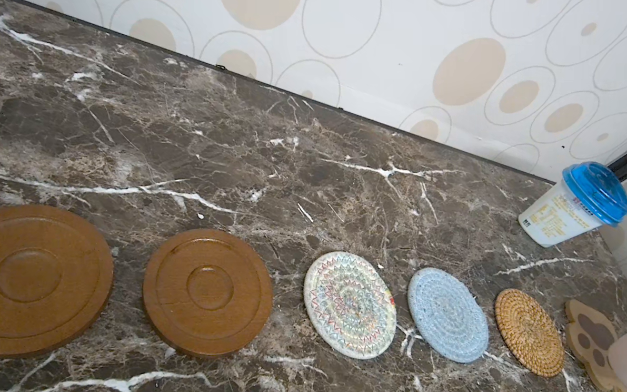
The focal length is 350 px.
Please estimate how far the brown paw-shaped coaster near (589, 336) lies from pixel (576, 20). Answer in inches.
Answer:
16.1 inches
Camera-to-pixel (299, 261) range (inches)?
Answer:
14.1 inches
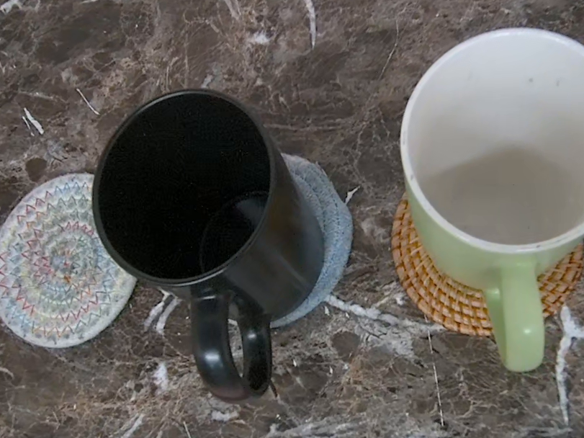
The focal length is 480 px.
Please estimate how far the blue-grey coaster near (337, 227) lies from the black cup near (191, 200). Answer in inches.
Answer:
3.3 inches
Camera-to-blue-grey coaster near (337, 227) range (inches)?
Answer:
11.4 inches
